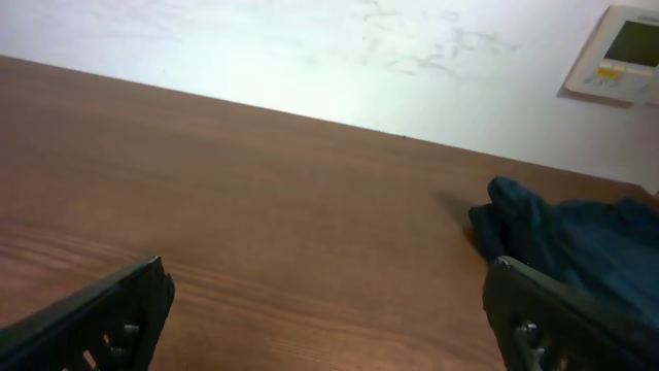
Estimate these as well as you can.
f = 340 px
how much further forward from the gripper tips to the navy garment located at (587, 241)
Give it in mm. Answer in a sentence.
=> The navy garment is 176 mm ahead.
In the left-right direction, how far is the navy garment from the fingers, in mm? Tell me briefly.
=> 230 mm right.
